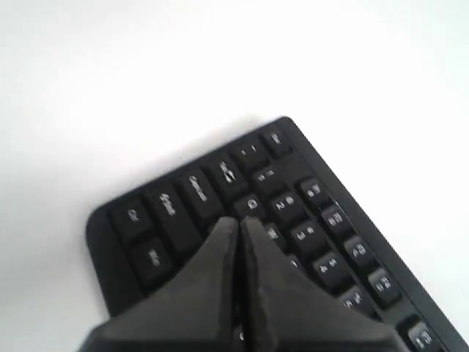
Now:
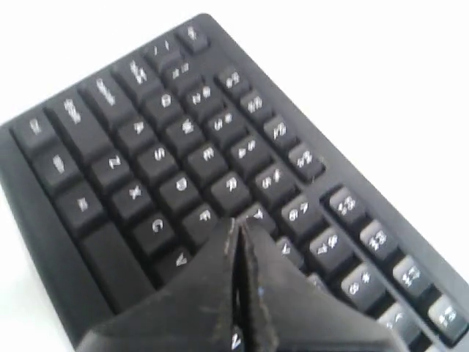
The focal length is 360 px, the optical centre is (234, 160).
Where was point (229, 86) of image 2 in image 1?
[310, 195]
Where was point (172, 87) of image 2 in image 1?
[258, 190]
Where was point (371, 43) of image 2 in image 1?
[433, 160]
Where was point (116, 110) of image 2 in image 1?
[206, 209]
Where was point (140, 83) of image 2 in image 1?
[228, 182]
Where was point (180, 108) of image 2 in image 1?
[265, 213]
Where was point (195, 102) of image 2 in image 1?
[278, 208]
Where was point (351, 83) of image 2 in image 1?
[415, 198]
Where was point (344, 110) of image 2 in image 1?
[409, 225]
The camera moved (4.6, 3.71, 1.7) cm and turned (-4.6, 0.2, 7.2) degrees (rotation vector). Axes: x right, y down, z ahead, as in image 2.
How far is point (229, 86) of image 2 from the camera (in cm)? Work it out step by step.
In image 1: (310, 195)
Lens distortion: small
With the camera's turn undone = (310, 195) rotated by (4.6, -0.2, -7.2) degrees = (310, 156)
Disparity in x = 310 - 229 = 81 px
Pixels from centre = 310 - 234 = 76 px
Depth = (focal length * move right - pixels from centre * move ahead) / disparity = (360 * 4.6 - 76 * 1.7) / 81 = (1656 - 129.2) / 81 = 1526.8 / 81 = 18.8 cm
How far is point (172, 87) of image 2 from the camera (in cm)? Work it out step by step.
In image 1: (258, 190)
Lens distortion: small
With the camera's turn undone = (258, 190) rotated by (4.6, -0.2, -7.2) degrees = (258, 158)
Disparity in x = 258 - 172 = 86 px
Pixels from centre = 258 - 234 = 24 px
Depth = (focal length * move right - pixels from centre * move ahead) / disparity = (360 * 4.6 - 24 * 1.7) / 86 = (1656 - 40.8) / 86 = 1615.2 / 86 = 18.8 cm
